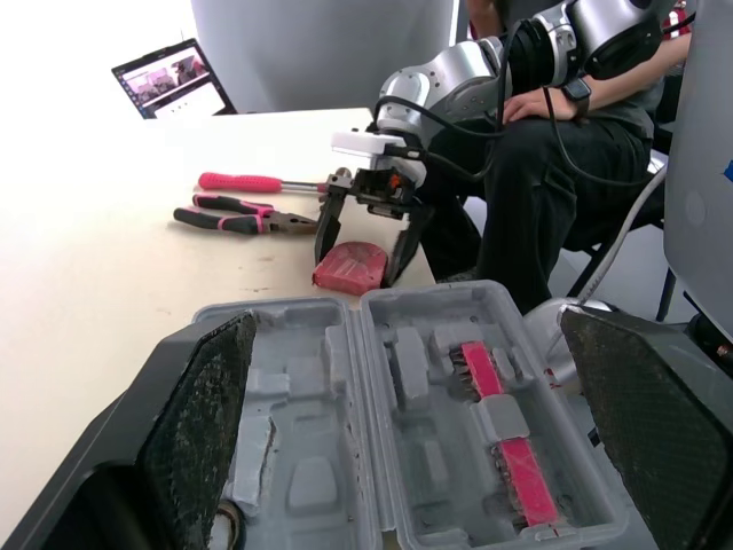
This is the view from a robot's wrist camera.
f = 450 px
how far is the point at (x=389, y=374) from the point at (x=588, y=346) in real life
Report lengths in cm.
Approx. 20.6 cm.

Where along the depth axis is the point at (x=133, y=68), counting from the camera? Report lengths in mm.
Approx. 844 mm.

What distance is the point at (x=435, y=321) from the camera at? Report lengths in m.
Approx. 0.341 m.

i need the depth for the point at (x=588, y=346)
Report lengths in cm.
Approx. 9.4 cm.

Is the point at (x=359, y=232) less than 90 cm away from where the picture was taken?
Yep.

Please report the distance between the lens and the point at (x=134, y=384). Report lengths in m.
Approx. 0.066 m.

